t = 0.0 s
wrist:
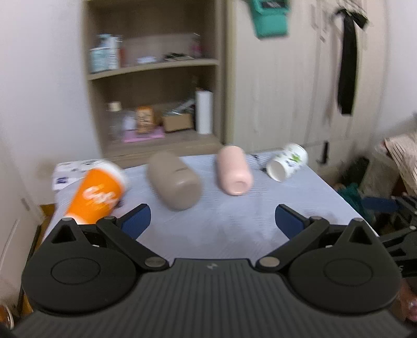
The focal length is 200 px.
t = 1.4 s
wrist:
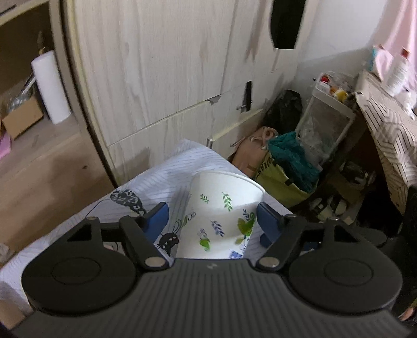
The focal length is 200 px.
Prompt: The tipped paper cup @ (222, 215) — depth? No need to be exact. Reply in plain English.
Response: Around 14 cm.

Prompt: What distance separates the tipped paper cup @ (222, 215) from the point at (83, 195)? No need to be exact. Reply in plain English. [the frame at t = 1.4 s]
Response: Approximately 50 cm.

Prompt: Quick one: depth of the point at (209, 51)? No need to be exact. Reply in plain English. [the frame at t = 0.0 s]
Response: It's 71 cm away.

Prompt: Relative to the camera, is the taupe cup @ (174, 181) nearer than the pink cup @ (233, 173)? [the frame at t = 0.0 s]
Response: yes

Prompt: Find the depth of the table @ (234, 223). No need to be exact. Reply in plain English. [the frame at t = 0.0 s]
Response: Maybe 31 cm.

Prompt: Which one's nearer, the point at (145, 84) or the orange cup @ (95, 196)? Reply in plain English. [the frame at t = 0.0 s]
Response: That's the orange cup @ (95, 196).

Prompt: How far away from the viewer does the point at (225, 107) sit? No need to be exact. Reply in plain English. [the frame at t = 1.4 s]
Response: Roughly 69 cm.

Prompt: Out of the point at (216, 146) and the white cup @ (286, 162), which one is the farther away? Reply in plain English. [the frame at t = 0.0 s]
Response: The point at (216, 146) is the farther one.

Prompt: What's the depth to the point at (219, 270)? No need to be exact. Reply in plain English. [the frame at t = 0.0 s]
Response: Around 6 cm.

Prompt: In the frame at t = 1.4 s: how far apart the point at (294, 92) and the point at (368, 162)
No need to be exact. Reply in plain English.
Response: Approximately 59 cm.

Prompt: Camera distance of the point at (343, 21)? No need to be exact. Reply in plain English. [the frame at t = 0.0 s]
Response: Looks like 49 cm.

